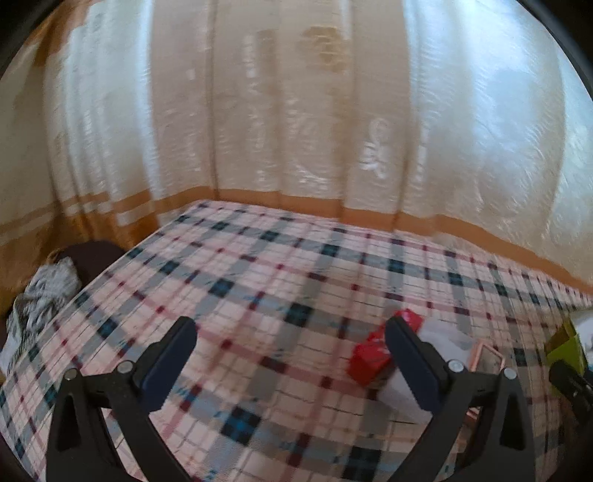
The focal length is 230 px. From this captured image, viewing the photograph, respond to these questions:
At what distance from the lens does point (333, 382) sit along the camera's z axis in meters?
0.142

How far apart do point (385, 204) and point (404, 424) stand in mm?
269

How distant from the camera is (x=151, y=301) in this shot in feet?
0.657

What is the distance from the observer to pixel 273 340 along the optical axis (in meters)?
0.173

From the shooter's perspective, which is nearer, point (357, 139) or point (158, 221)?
point (357, 139)

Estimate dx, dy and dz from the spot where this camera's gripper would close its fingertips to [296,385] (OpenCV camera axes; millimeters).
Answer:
(5, 59, 11)

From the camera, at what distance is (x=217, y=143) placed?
33.1 cm

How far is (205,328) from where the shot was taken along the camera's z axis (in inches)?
7.12

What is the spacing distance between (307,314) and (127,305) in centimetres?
18.9

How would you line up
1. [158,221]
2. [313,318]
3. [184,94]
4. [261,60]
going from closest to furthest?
[313,318]
[261,60]
[184,94]
[158,221]

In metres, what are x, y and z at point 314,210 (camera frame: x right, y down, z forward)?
(0.038, -0.067, 0.346)

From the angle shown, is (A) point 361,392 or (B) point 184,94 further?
(B) point 184,94

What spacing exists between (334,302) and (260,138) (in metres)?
0.254

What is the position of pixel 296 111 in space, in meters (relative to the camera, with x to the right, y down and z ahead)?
(0.009, -0.193, 0.266)

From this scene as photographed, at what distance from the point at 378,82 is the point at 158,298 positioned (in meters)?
0.347

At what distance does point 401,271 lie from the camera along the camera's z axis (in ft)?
0.791

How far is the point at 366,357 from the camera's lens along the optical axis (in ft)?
0.419

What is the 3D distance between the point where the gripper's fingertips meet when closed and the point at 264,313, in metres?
0.072

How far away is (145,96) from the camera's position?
267 mm

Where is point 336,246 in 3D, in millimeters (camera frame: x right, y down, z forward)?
(59, -9, 284)

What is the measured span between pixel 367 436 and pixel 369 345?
0.066 metres

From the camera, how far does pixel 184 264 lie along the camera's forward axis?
253mm

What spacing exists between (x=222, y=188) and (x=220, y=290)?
23.5cm

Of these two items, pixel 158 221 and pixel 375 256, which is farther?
pixel 158 221

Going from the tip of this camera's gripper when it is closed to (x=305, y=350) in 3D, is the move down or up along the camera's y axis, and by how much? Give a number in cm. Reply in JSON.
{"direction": "down", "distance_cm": 4.1}

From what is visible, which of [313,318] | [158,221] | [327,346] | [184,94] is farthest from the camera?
[158,221]

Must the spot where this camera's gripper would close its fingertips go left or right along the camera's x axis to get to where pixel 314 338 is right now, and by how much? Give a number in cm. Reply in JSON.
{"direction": "right", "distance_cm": 2.0}
